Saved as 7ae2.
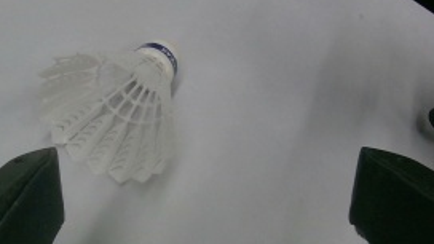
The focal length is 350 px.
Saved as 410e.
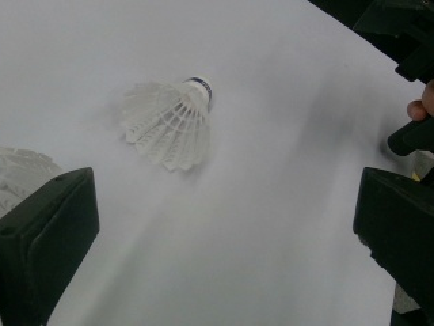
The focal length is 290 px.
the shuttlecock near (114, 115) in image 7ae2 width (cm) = 6.8
